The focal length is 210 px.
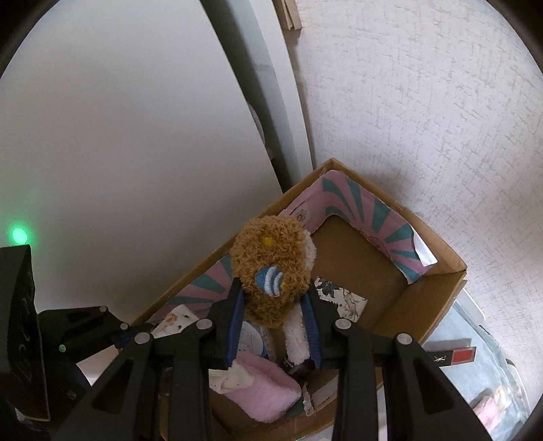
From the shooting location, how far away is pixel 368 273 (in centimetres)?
22.2

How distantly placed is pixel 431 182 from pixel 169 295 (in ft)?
0.834

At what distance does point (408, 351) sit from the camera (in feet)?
0.181

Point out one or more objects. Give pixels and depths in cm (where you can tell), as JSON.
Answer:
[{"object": "smooth white panel", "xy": [119, 136]}, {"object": "red-and-black packet", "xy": [451, 356]}, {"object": "pink cloth", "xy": [258, 390]}, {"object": "brown fuzzy plush toy", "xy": [268, 258], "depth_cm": 10.9}, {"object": "textured wall", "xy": [424, 119], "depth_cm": 9.9}]

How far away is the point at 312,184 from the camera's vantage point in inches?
7.56

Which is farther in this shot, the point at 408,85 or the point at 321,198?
the point at 321,198

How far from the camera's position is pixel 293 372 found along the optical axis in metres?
0.190

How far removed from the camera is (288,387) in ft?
0.550

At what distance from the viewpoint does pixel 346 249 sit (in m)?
0.239

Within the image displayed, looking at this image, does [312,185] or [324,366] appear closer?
[324,366]

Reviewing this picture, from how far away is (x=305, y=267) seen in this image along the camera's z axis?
4.33 inches

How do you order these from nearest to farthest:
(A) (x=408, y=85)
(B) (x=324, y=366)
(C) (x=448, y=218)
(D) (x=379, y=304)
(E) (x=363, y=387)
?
(E) (x=363, y=387) → (B) (x=324, y=366) → (A) (x=408, y=85) → (C) (x=448, y=218) → (D) (x=379, y=304)

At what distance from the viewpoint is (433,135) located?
10.1 cm

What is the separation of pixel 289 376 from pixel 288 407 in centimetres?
3.8

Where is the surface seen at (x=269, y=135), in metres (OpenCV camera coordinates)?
(-0.001, -0.103, 0.212)

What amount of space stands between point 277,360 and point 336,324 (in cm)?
17.1

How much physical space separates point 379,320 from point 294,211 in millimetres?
155

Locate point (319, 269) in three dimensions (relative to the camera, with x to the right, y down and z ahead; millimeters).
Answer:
(56, 46, 234)
